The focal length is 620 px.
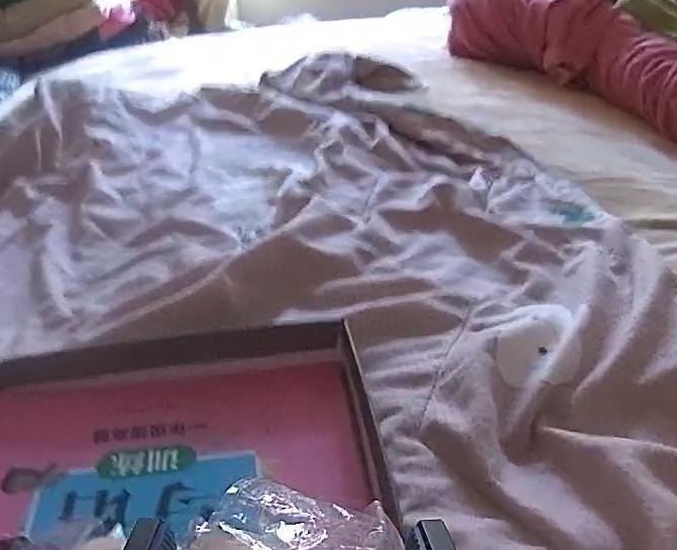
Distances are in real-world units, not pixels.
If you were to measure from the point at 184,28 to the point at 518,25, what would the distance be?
1.747 meters

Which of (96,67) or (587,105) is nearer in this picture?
(587,105)

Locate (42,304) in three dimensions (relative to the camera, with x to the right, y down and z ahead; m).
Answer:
(-0.227, 0.017, 0.443)

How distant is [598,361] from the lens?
32.0 cm

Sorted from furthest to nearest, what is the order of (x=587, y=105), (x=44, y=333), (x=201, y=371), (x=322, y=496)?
1. (x=587, y=105)
2. (x=44, y=333)
3. (x=201, y=371)
4. (x=322, y=496)

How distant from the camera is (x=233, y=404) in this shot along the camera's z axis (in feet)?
1.043

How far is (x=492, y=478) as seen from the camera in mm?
250

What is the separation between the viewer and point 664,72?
0.732m

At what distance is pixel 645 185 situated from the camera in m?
0.589

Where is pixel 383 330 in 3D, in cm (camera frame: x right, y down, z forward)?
(2.7, 3.3, 37.2)

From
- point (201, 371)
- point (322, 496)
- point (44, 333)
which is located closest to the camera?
point (322, 496)

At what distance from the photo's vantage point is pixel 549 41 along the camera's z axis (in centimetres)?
92.2

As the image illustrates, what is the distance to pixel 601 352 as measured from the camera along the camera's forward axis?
0.325 metres

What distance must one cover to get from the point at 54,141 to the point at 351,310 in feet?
1.688

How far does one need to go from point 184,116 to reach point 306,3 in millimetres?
2206

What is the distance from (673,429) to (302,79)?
66.9cm

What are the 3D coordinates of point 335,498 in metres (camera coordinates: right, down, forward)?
(-0.001, 0.098, 0.262)

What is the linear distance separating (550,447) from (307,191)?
0.316m

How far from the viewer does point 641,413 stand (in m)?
0.287

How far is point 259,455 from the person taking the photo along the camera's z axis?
0.286 metres

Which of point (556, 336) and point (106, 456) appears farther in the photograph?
point (556, 336)

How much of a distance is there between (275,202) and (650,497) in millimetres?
418

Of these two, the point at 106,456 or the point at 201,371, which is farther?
the point at 201,371
